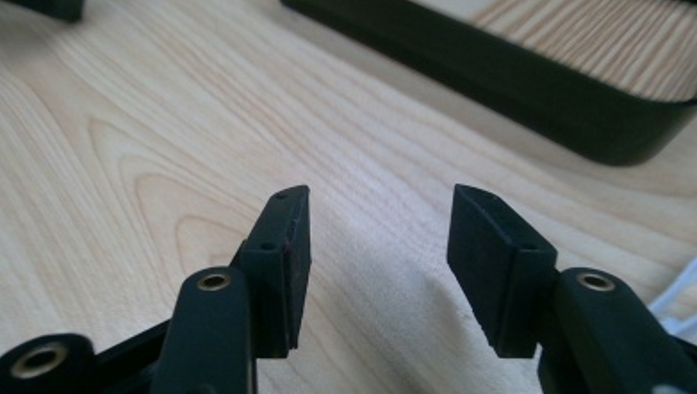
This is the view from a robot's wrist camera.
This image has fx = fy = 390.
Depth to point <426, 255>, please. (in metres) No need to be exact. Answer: about 0.12 m
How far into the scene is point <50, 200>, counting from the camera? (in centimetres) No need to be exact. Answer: about 15 cm
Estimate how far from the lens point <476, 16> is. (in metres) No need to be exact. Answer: about 0.17 m
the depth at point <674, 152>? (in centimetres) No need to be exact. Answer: about 14 cm
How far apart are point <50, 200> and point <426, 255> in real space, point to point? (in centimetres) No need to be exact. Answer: about 14 cm
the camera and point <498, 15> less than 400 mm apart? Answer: yes
